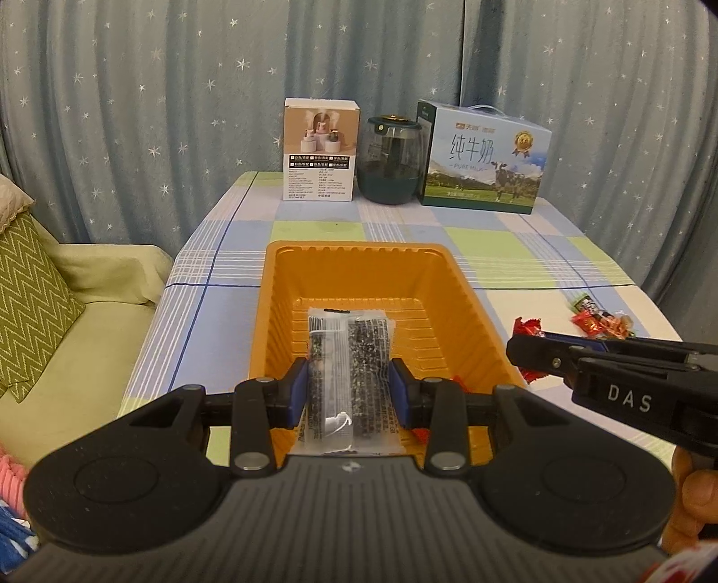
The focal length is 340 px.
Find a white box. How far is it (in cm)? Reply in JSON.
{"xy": [320, 128], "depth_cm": 55.2}
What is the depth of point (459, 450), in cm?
6.3
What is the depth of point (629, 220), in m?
0.947
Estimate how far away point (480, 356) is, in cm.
29.0
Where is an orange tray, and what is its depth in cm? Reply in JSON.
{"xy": [444, 335], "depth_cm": 35.3}
